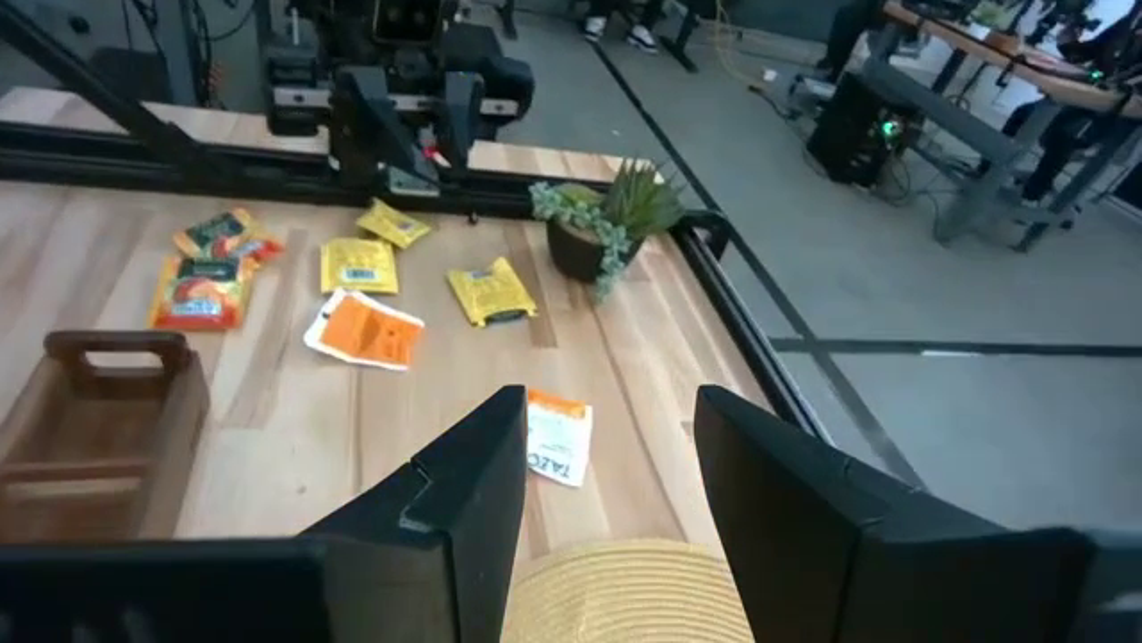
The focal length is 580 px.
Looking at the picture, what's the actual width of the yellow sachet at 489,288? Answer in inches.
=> 2.4 inches.
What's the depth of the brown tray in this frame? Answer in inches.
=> 14.1 inches.
